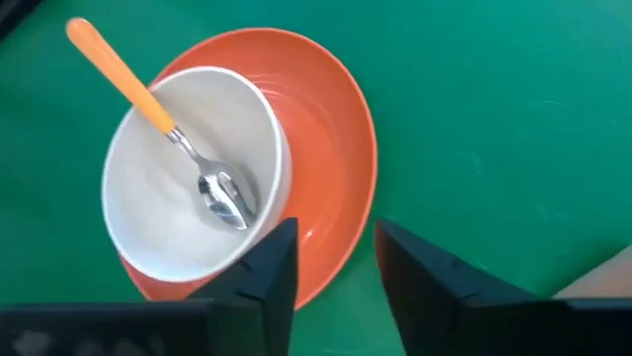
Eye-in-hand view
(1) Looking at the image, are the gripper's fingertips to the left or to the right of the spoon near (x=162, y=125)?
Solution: right
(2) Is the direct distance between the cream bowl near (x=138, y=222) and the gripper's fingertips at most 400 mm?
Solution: yes
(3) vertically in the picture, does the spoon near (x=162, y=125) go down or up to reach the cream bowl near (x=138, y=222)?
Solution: down
